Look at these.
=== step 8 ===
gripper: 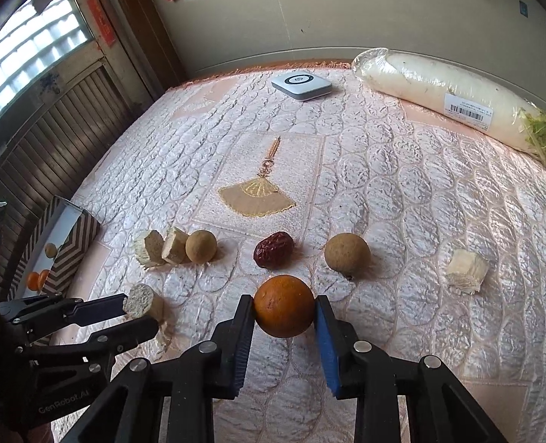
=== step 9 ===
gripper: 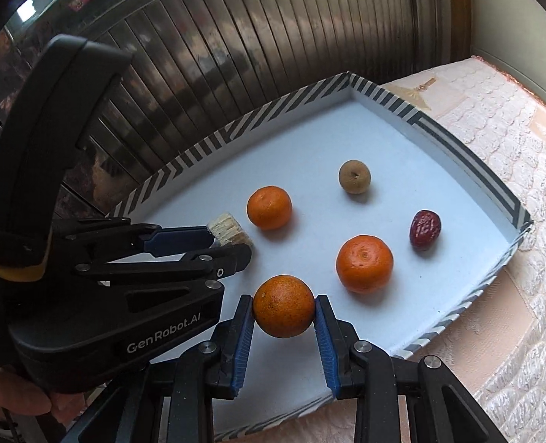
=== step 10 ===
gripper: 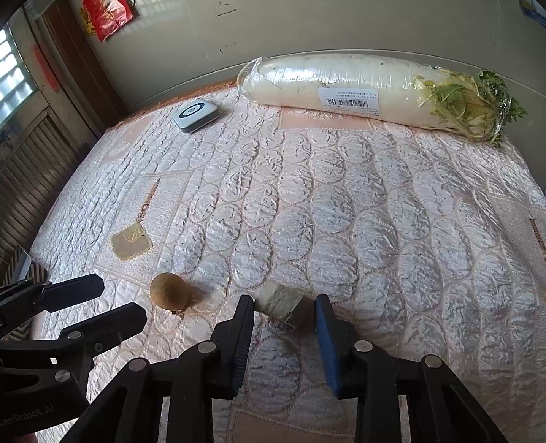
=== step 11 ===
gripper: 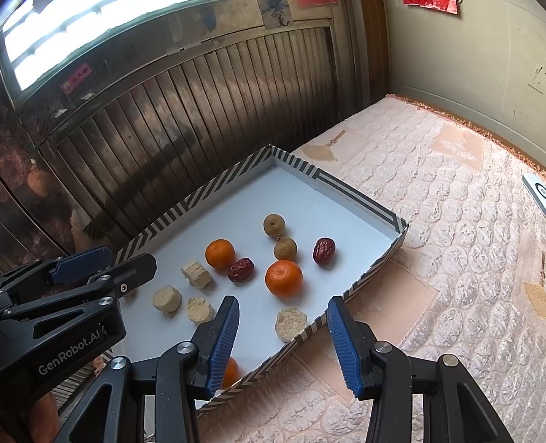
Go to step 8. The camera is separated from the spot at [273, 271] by 157mm.
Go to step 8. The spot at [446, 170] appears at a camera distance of 168mm.
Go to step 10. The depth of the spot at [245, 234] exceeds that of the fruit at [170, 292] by 38mm.
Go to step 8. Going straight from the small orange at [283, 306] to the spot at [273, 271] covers 56mm.
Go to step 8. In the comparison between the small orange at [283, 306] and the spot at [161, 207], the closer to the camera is the small orange at [283, 306].
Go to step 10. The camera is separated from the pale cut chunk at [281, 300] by 109mm.
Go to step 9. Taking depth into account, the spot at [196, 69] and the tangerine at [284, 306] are 285mm apart.
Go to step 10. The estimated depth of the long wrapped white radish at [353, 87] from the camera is 185mm.
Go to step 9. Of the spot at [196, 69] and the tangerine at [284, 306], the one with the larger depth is the spot at [196, 69].
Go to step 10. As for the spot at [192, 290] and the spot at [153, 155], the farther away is the spot at [153, 155].
